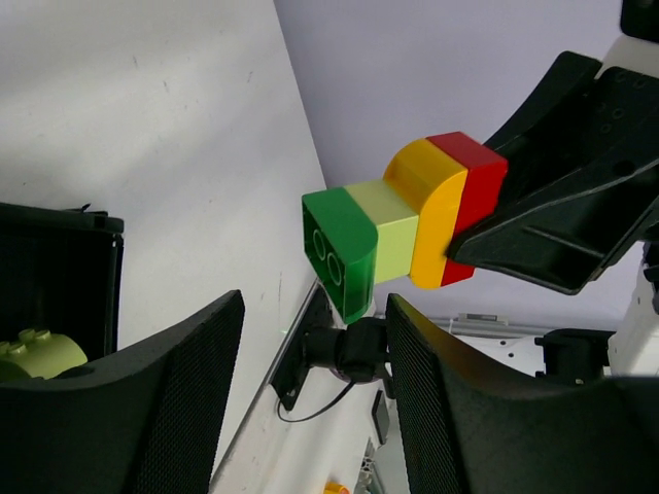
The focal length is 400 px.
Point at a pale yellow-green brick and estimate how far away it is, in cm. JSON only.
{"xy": [394, 220], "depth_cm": 15.6}
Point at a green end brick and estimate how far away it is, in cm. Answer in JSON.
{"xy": [340, 232], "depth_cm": 15.3}
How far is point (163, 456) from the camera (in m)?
0.081
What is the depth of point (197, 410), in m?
0.100
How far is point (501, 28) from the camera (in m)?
0.529
